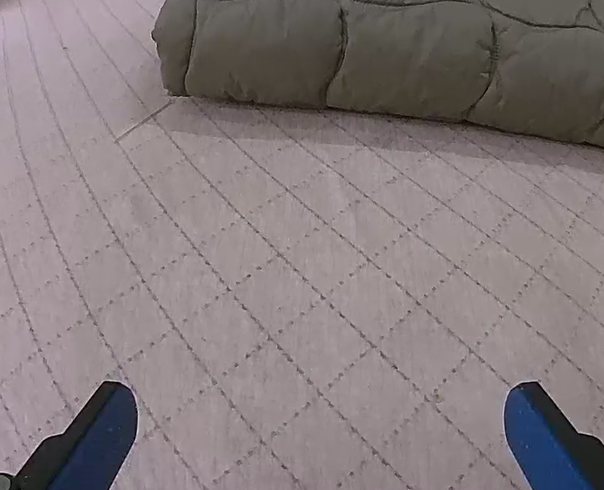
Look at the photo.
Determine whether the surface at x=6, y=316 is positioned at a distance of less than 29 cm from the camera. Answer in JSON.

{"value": true}

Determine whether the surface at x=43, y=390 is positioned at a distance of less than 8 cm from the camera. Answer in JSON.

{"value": false}

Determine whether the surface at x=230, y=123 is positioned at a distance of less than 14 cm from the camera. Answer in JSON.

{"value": false}

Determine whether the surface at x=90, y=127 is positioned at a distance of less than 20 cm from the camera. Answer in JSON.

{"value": false}

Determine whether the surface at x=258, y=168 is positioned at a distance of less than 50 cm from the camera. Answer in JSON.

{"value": true}

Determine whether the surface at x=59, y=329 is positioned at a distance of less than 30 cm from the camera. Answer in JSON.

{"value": true}

